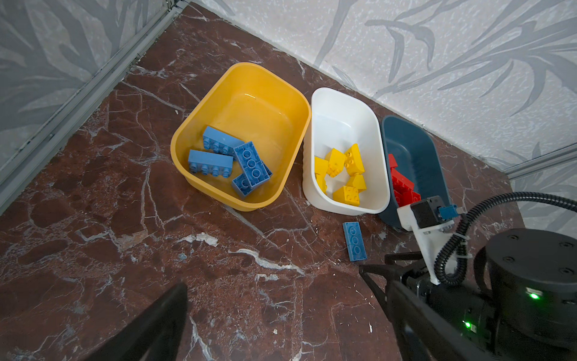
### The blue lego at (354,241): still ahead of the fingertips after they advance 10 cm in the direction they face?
yes

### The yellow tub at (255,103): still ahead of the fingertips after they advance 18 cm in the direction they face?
yes

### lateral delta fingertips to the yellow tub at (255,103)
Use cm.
6 cm left, more or less.

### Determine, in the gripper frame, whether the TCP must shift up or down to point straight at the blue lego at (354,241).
You'd move down.

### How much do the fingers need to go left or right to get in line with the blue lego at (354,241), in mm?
It's 129 mm right.

